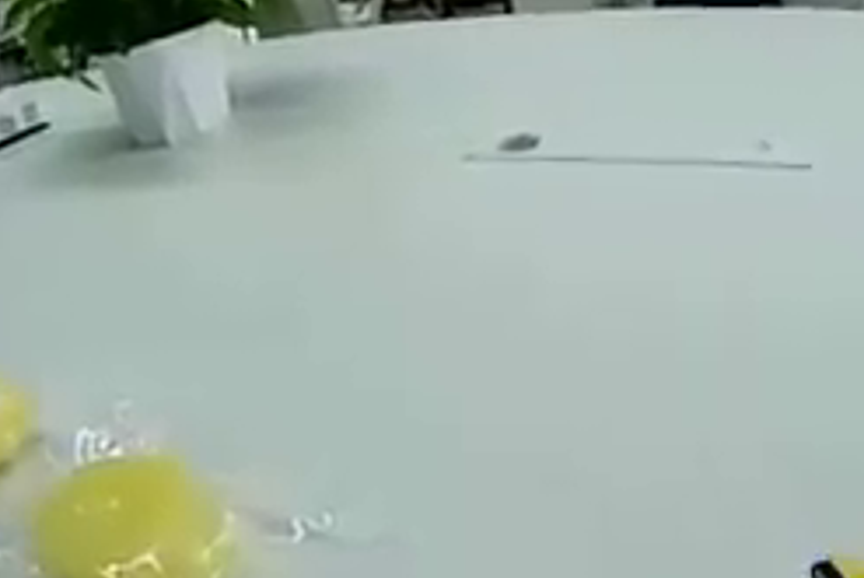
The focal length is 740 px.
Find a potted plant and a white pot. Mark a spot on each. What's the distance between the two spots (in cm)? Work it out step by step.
Potted plant: at (124, 1), depth ≈ 76.4 cm
White pot: at (169, 89), depth ≈ 82.8 cm
Offset in the image plane ≈ 10.0 cm
Depth offset = 82.8 − 76.4 = 6.4 cm
Distance = √(offset in the image plane² + depth offset²) = √(10.0² + 6.4²) = 11.9 cm
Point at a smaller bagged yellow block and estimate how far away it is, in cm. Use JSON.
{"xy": [131, 537], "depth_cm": 24.9}
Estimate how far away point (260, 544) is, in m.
0.290
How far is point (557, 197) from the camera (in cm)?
52.2
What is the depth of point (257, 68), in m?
1.171
